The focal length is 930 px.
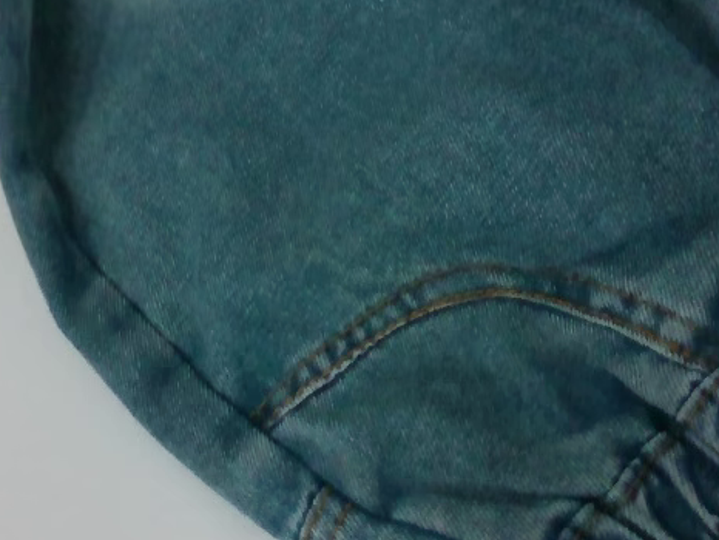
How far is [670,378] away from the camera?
261 millimetres

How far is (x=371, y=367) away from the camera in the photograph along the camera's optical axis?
0.955 ft

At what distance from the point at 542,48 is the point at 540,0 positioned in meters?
0.015

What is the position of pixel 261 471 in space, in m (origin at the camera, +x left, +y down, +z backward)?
(0.031, 0.063, -0.293)

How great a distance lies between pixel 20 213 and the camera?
31.6cm

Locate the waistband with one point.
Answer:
[718,503]

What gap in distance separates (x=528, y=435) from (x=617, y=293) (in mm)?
49

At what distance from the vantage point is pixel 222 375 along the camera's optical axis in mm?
305

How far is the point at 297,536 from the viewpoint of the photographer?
287 mm

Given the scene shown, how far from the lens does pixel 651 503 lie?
26.1 cm

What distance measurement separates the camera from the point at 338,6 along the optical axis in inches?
12.06

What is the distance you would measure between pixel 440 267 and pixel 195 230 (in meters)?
0.083

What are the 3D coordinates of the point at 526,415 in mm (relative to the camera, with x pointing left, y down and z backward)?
(-49, 43, -275)

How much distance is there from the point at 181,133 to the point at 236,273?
53mm

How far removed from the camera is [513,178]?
279mm
